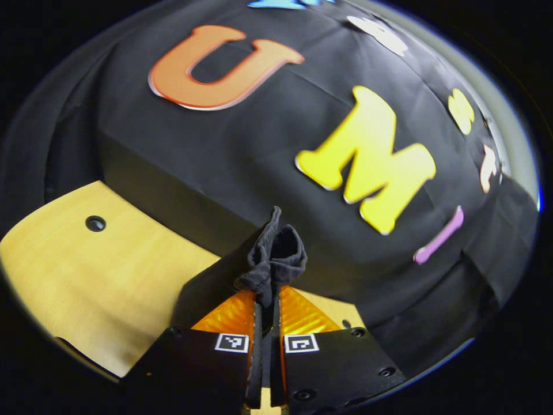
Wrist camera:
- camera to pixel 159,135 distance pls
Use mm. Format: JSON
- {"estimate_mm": 286}
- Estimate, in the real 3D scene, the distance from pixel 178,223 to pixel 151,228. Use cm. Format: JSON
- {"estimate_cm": 8}
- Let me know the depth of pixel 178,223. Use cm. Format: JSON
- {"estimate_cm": 40}
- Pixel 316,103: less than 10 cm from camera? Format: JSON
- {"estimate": false}
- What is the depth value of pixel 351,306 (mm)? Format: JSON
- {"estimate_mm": 595}
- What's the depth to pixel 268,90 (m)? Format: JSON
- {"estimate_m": 0.28}
